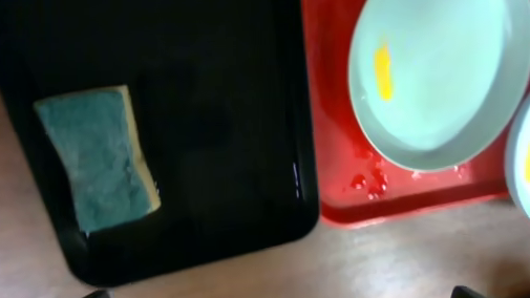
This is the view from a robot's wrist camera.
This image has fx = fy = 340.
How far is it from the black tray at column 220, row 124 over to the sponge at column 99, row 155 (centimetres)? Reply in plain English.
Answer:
Taking depth into account, the black tray at column 220, row 124 and the sponge at column 99, row 155 are 9.1 centimetres apart.
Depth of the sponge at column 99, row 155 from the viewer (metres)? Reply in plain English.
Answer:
From the lens, the sponge at column 99, row 155 is about 0.225 metres away.
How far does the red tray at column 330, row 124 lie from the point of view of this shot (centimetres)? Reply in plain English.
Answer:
The camera sees the red tray at column 330, row 124 at a depth of 29.8 centimetres.
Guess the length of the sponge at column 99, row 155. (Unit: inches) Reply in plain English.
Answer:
The longest visible dimension of the sponge at column 99, row 155 is 3.5 inches.
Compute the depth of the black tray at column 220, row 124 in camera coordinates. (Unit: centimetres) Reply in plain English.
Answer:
Seen from the camera, the black tray at column 220, row 124 lies at a depth of 27.2 centimetres.
